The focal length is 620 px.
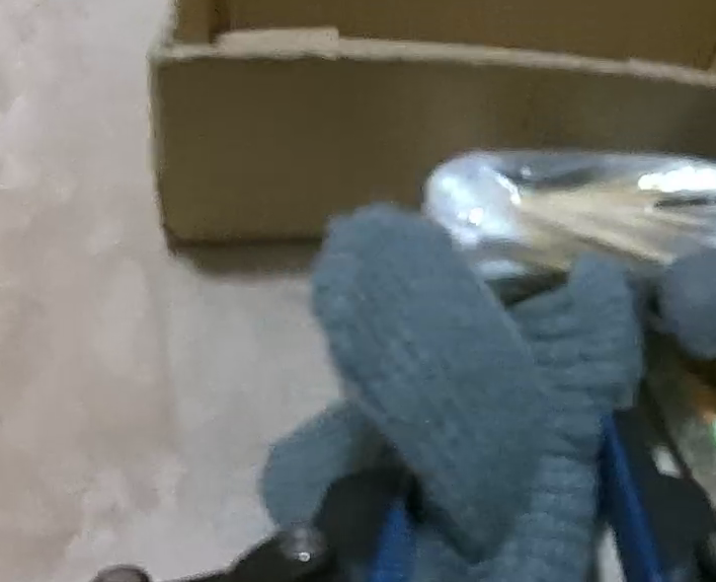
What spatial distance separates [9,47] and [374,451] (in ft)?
0.864

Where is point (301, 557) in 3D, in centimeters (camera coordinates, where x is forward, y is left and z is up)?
(7.7, 0.9, -3.4)

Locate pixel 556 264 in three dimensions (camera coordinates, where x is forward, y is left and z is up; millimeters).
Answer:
(122, -40, 6)

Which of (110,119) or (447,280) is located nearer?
(447,280)

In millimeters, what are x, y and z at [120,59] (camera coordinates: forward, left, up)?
(239, 106, 95)

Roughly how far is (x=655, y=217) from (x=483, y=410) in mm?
63

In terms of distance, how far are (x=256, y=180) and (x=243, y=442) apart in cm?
6.6

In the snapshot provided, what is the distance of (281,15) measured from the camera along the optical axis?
23.9cm

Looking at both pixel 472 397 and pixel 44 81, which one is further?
pixel 44 81

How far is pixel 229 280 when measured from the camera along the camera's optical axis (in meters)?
0.180

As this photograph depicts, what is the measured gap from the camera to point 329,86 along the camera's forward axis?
13.3 cm

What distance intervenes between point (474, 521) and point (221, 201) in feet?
0.351

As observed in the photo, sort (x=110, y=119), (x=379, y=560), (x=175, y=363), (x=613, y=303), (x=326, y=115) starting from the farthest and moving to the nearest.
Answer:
1. (x=110, y=119)
2. (x=175, y=363)
3. (x=326, y=115)
4. (x=613, y=303)
5. (x=379, y=560)

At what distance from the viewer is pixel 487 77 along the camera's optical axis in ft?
0.444

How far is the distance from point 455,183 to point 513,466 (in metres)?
0.059

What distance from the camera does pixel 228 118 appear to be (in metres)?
0.139

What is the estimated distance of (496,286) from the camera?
0.124m

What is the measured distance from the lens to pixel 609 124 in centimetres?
15.2

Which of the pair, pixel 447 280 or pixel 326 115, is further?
pixel 326 115

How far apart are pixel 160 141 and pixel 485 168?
0.256 ft

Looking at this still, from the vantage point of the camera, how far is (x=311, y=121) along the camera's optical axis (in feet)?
0.468

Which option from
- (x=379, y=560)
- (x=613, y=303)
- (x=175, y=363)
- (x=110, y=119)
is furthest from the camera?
(x=110, y=119)

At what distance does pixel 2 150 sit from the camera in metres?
0.205
